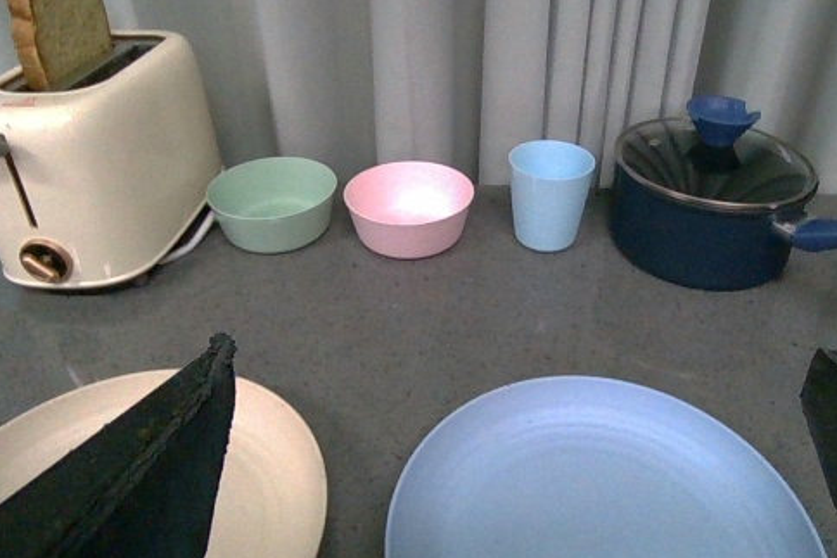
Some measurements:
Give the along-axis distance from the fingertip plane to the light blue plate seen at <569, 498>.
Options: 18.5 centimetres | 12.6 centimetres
18.5 centimetres
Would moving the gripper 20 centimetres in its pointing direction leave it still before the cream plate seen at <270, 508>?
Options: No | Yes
No
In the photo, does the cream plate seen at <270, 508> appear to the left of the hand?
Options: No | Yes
Yes
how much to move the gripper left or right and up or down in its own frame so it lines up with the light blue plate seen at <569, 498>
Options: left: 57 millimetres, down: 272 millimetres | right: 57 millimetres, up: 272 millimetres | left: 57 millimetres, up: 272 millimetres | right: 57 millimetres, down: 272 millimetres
right: 57 millimetres, down: 272 millimetres
